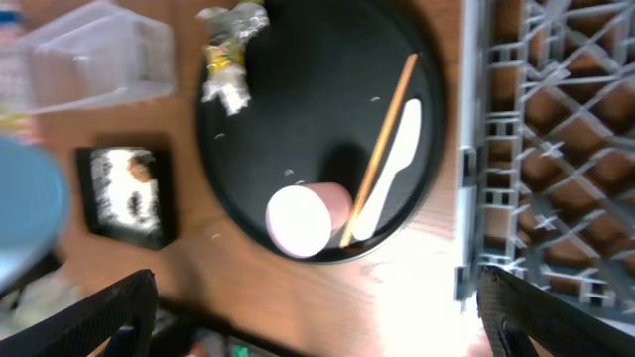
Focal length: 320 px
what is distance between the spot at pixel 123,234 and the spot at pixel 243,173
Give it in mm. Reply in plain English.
Approximately 356 mm.
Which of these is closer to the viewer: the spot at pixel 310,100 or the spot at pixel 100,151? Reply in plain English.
The spot at pixel 310,100 is nearer the lens.
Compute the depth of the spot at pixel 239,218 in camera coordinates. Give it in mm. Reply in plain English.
I'd estimate 489 mm.
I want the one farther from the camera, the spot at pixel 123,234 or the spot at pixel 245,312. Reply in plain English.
The spot at pixel 123,234 sits farther back.
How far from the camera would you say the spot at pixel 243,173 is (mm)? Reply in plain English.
I'd estimate 482 mm.
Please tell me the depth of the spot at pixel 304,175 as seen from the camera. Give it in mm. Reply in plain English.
Somewhere near 431 mm.
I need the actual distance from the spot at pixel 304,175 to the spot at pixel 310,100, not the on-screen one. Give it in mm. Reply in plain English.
It's about 97 mm.
